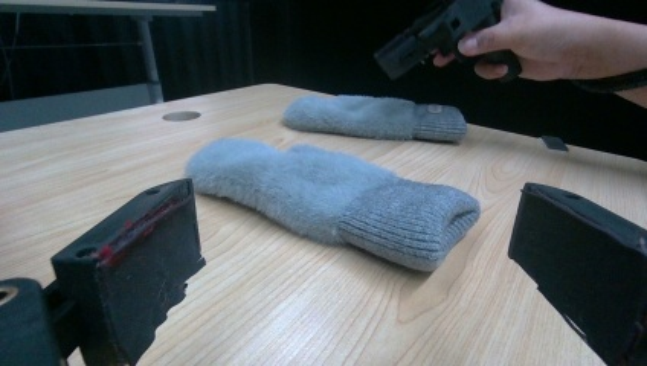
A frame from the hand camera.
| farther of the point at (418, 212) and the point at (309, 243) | The point at (309, 243). |
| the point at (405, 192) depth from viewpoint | 204 mm. |
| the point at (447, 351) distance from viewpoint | 145 mm. |
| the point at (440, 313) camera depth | 165 mm. |
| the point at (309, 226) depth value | 212 mm. |
